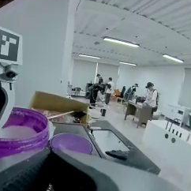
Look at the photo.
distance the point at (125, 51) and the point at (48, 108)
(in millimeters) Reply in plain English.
The segment joining the point at (125, 51) and the point at (48, 108) has a length of 4622 mm.
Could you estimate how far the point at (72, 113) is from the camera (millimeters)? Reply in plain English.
The z-distance from the camera to the point at (72, 113) is 1146 mm.
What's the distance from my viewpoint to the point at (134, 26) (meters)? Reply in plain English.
From the lens, the point at (134, 26) is about 2.969 m away.
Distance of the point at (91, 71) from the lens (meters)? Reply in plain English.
From where the picture was taken, the point at (91, 71) is about 5.235 m away.
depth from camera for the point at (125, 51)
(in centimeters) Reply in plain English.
The point at (125, 51) lies at roughly 492.2 cm from the camera.
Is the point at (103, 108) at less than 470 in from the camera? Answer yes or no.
Yes.
